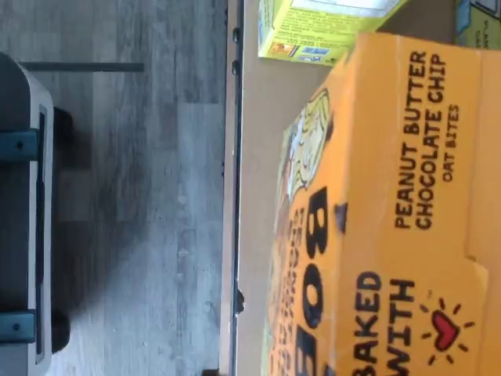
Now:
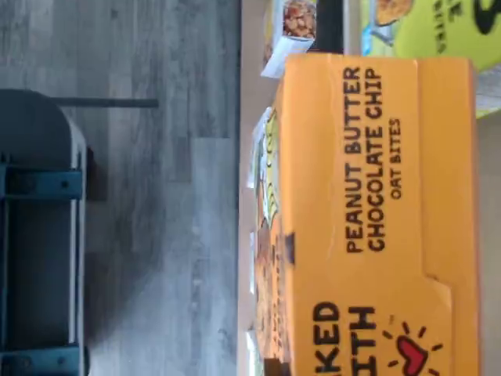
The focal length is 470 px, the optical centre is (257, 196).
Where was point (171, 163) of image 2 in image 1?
[156, 130]
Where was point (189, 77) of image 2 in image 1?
[175, 40]
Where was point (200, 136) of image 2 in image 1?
[187, 101]
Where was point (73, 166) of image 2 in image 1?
[34, 126]
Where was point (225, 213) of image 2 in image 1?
[212, 182]
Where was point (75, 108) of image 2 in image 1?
[58, 73]
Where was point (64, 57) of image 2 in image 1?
[47, 20]
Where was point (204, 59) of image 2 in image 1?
[192, 19]
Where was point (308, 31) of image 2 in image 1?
out of view
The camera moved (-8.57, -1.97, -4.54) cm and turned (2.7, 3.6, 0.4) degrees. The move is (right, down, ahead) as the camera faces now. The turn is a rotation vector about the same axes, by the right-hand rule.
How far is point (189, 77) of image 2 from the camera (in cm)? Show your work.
Match in image 1: (175, 40)
Lens distortion: small
Without the rotation = (175, 40) rotated by (-2.7, -3.6, -0.4) degrees = (145, 63)
Parallax in x = 145 - 189 = -44 px
Pixels from centre = 145 - 257 = -112 px
Depth = (focal length · move right - pixels from centre · move ahead) / parallax = (470 · (-8.57) - (-112) · (-4.54)) / (-44) = (-4027.9 - 508.48) / (-44) = -4536.38 / (-44) = 103.1 cm
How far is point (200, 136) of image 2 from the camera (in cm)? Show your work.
Match in image 1: (187, 101)
Lens distortion: small
Without the rotation = (187, 101) rotated by (-2.7, -3.6, -0.4) degrees = (157, 124)
Parallax in x = 157 - 200 = -43 px
Pixels from centre = 157 - 257 = -100 px
Depth = (focal length · move right - pixels from centre · move ahead) / parallax = (470 · (-8.57) - (-100) · (-4.54)) / (-43) = (-4027.9 - 454) / (-43) = -4481.9 / (-43) = 104.2 cm
